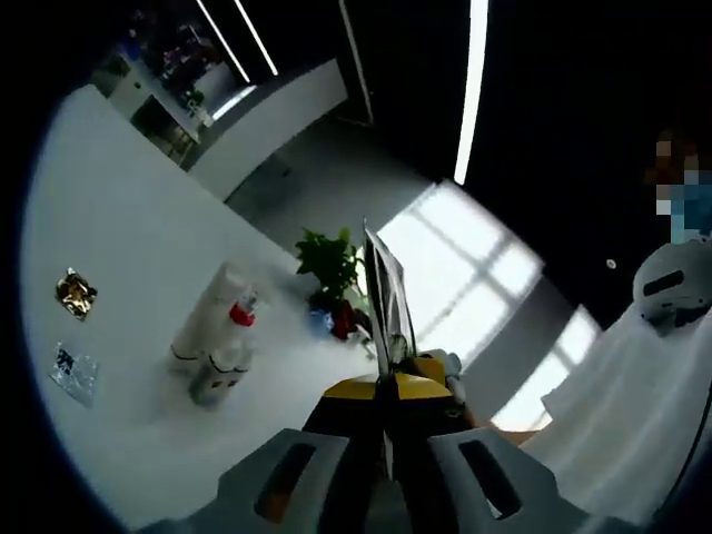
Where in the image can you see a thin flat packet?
(386, 295)

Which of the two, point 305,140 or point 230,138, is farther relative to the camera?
point 305,140

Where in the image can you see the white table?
(122, 223)

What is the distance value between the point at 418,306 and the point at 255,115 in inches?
108.39

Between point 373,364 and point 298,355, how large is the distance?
2.192ft

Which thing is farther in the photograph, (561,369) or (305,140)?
(305,140)

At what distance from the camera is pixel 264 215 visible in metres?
2.847

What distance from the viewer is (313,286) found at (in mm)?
1143

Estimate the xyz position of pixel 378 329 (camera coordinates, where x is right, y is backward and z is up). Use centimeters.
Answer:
(0.0, -11.5, -2.7)

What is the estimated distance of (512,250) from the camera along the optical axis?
7.715ft

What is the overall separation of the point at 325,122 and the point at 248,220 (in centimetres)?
199.6

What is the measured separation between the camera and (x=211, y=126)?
1.878 metres

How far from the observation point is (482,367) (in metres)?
2.052

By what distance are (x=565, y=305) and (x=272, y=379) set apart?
2902 millimetres

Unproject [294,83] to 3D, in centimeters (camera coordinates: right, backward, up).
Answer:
(-94.8, -186.9, 213.3)

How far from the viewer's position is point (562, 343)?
1963 millimetres

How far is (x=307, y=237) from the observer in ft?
3.609

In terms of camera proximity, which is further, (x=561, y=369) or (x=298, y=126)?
(x=298, y=126)

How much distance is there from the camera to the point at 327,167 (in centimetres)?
292.9
